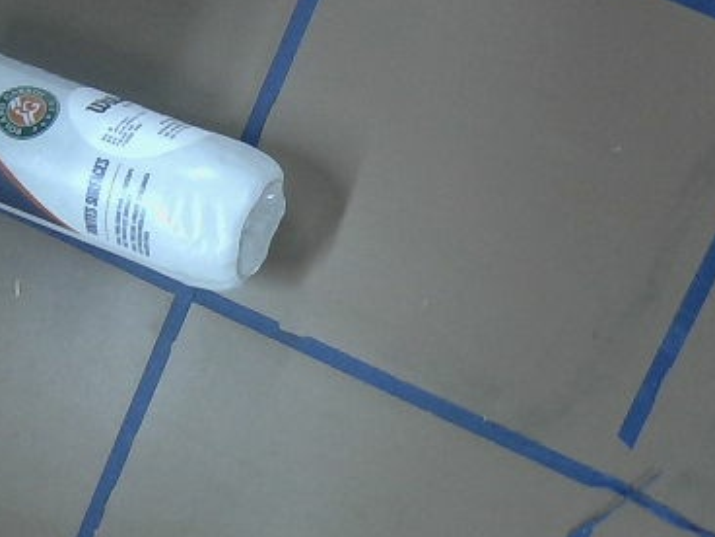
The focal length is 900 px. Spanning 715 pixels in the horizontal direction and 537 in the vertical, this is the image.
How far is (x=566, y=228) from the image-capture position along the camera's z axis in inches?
17.83

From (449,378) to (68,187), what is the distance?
0.678 feet

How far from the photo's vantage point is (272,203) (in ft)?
1.448

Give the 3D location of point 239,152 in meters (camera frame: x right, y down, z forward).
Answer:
(-0.054, -0.053, 0.426)

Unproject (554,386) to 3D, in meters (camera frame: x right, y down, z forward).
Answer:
(0.100, 0.060, 0.453)

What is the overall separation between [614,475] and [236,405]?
20.1 cm

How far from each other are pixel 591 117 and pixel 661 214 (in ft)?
0.195

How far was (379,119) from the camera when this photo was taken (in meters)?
0.470

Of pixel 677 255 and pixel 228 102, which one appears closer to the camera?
pixel 677 255

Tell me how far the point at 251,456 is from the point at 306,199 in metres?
0.140

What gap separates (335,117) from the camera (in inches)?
18.68

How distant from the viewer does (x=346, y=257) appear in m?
0.473

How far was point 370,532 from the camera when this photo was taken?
46.9 centimetres

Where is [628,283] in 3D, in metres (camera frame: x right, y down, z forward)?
(0.136, 0.007, 0.447)

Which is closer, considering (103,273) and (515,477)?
(515,477)

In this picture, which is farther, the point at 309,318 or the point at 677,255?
the point at 309,318

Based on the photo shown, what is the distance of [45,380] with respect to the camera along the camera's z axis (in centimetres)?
50.2

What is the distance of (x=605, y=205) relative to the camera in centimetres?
45.0

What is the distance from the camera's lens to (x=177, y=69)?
0.490 m

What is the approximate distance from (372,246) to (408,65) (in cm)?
9.4

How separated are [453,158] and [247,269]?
119mm
